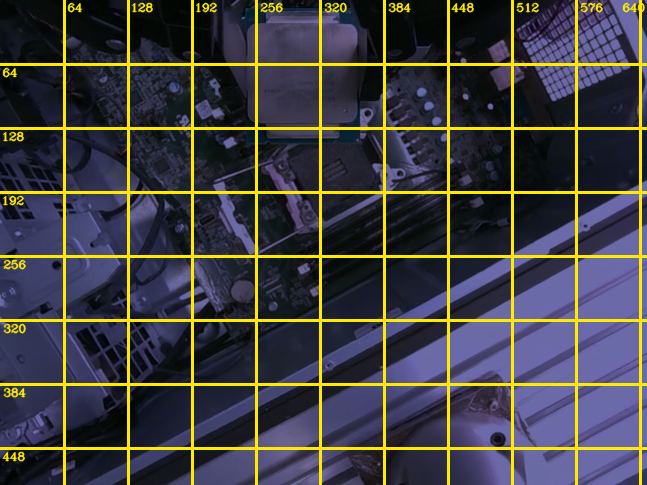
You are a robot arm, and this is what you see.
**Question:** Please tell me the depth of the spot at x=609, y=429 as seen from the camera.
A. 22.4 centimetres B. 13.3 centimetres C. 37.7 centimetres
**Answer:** C

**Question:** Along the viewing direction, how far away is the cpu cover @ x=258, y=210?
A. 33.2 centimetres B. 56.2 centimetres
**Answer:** A

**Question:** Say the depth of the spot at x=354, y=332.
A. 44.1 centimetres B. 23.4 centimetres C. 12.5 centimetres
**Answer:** B

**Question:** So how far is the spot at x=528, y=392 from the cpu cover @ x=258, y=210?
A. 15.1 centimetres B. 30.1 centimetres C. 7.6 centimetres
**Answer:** B

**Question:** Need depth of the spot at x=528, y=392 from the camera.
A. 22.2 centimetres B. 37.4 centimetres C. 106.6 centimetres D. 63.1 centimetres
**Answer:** B

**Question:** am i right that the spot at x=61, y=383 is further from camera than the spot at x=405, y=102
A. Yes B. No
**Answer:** B

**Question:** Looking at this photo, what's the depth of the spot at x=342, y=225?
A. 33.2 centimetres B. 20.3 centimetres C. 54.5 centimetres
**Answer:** A

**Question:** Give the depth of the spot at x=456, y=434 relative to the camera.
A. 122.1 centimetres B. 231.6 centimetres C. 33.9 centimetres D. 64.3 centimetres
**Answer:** C

